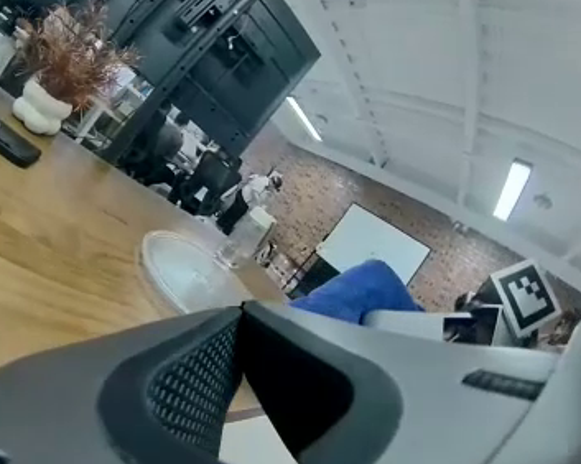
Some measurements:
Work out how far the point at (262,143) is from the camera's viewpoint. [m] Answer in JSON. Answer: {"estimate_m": 4.252}
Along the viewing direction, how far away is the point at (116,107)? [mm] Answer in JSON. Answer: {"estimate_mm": 2248}
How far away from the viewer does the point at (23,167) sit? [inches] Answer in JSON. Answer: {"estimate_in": 8.4}
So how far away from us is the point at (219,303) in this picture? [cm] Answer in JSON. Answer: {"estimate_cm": 40.0}
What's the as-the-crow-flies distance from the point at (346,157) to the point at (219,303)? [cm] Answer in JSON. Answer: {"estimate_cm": 419.4}
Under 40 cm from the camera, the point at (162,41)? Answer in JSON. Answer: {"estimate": false}
